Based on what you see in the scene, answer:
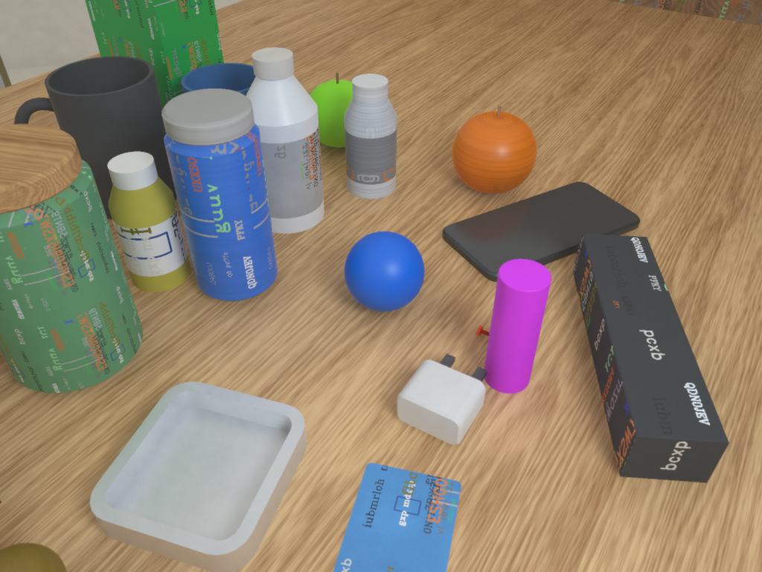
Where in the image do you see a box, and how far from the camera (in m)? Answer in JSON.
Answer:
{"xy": [645, 364], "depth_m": 0.374}

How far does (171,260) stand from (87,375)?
0.357ft

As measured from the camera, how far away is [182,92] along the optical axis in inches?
22.41

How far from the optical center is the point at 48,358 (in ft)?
1.247

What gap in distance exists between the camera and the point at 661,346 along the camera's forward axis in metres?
0.386

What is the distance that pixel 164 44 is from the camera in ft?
1.758

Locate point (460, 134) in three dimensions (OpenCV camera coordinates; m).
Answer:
(0.069, -0.132, 0.564)

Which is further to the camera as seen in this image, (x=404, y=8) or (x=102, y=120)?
(x=404, y=8)

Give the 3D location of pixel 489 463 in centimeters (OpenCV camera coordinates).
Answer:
(6.1, 10.1, 36.6)

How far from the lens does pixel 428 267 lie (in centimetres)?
50.5

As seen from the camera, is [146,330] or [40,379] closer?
[40,379]

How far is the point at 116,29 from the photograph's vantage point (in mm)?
561

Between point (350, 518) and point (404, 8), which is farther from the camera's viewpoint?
point (404, 8)

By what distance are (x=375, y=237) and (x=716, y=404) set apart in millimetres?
240

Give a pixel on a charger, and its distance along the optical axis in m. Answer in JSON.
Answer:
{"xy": [442, 400], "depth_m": 0.370}

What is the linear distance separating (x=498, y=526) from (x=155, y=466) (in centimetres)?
19.1

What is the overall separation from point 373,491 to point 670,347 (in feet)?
0.641

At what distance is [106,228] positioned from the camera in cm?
37.8

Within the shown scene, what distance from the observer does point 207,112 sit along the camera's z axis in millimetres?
395
